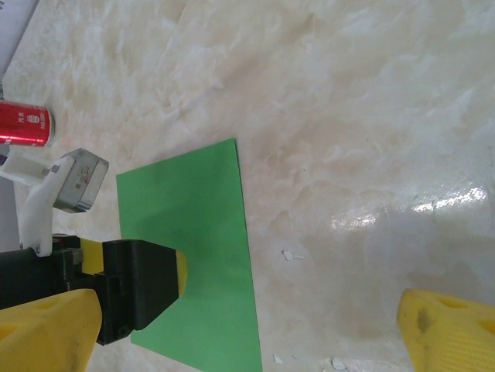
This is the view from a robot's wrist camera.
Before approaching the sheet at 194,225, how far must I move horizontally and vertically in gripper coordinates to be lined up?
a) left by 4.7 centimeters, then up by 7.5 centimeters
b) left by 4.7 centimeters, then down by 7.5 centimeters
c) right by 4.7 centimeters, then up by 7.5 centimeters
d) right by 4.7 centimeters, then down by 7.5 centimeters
b
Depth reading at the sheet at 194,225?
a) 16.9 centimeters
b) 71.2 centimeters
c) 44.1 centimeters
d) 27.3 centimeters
d
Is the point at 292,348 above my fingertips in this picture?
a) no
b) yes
a
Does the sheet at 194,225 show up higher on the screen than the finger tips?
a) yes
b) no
a
